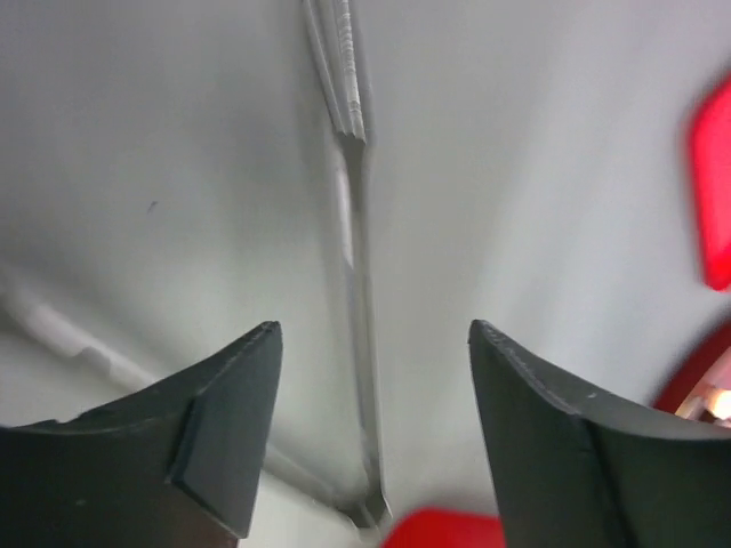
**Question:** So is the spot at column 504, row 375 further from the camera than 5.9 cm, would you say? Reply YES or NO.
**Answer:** YES

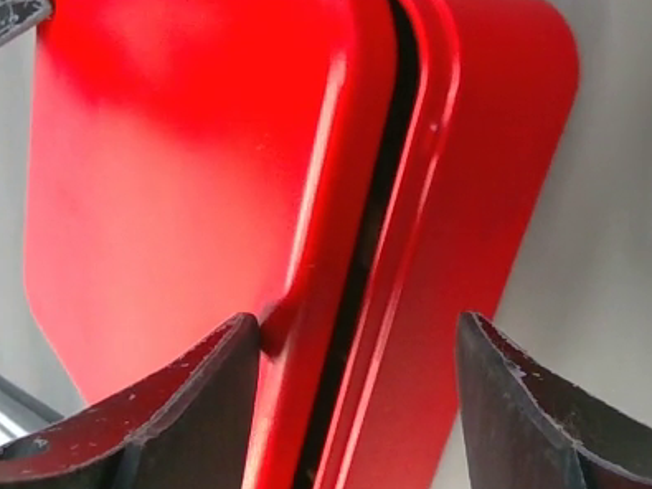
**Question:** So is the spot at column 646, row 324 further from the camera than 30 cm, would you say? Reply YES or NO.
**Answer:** NO

